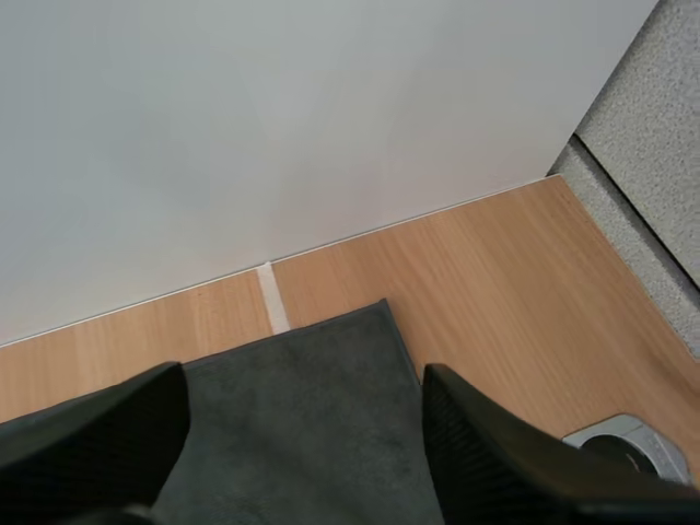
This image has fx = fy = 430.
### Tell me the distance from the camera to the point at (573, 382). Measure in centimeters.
28.9

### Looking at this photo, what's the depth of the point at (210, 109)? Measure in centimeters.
18.3

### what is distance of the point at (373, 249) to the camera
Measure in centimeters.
33.0

